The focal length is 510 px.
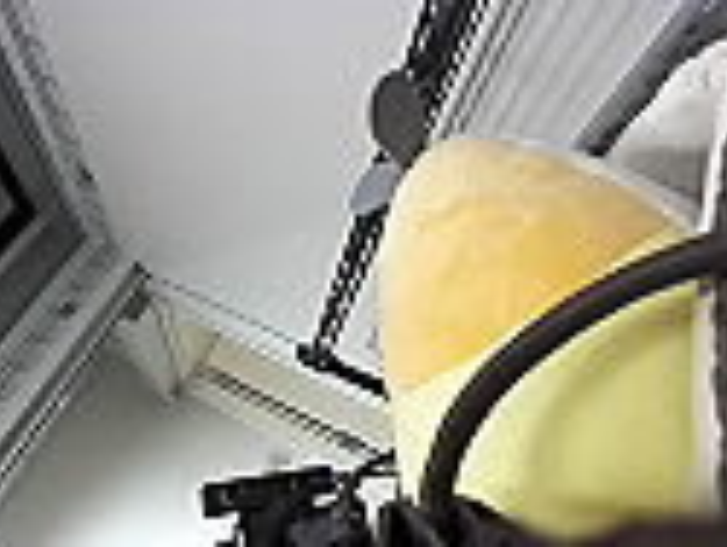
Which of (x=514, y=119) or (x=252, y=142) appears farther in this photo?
(x=252, y=142)

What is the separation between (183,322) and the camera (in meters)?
2.275

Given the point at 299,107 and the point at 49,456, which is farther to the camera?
the point at 49,456

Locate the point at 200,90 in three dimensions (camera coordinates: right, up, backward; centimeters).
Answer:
(-30.4, 34.2, -93.9)

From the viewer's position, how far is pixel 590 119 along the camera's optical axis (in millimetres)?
683

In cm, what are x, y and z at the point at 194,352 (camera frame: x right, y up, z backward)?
(-87.7, -40.8, -260.8)

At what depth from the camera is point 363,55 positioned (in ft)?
2.507

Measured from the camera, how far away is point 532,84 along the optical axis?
0.677m

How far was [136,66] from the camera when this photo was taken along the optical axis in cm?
95.3

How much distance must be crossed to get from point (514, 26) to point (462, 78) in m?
0.098

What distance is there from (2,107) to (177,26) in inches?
23.56

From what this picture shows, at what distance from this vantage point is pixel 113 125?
44.34 inches

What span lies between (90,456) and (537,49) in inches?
108.43

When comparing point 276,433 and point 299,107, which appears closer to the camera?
point 299,107

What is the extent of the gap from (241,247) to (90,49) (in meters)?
0.558

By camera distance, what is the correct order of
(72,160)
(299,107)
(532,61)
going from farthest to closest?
(72,160) → (299,107) → (532,61)

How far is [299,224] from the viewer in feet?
3.806

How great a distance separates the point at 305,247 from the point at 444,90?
24.09 inches

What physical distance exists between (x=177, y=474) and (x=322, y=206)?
6.795 ft

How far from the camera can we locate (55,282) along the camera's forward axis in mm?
1557

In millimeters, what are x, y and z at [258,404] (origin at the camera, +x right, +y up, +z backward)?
(-560, -700, -2692)

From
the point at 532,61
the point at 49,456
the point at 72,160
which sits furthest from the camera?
the point at 49,456

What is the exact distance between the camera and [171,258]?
5.140 ft
